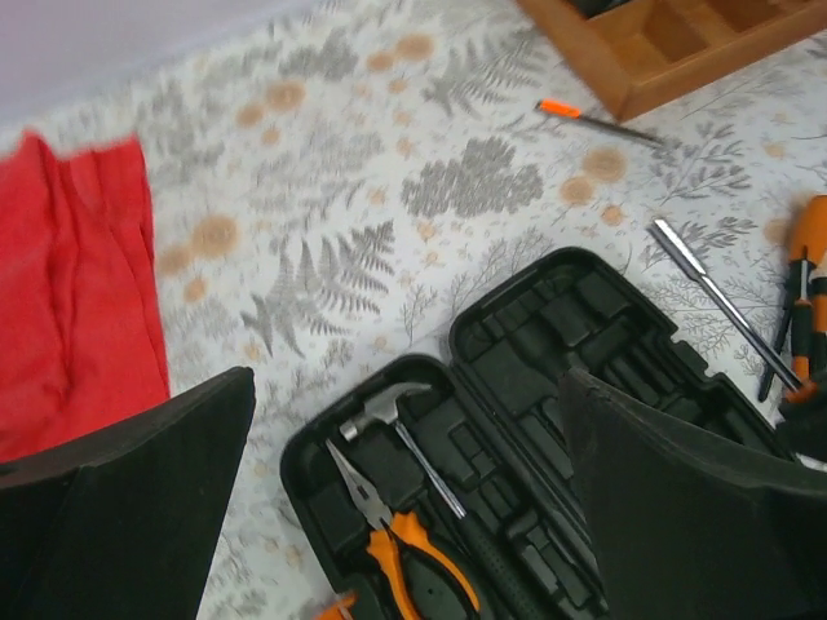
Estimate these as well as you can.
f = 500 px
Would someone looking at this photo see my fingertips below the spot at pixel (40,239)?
Yes
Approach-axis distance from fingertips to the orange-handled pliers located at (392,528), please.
0.025 m
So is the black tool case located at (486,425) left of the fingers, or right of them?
Right
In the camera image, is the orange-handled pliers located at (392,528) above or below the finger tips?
Below
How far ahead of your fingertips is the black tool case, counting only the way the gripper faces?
0.086 m
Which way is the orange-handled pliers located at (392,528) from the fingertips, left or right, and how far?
Left by 0.013 m
